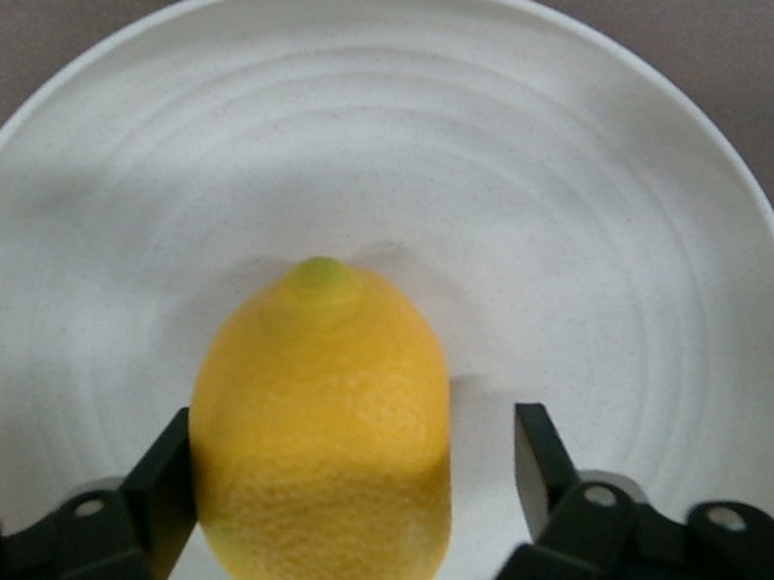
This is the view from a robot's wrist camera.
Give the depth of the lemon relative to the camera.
12.5 centimeters
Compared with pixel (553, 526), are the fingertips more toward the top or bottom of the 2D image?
top
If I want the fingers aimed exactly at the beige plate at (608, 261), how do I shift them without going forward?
6.4 centimeters to the right / 4.3 centimeters up
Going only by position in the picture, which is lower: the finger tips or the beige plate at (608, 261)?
the finger tips
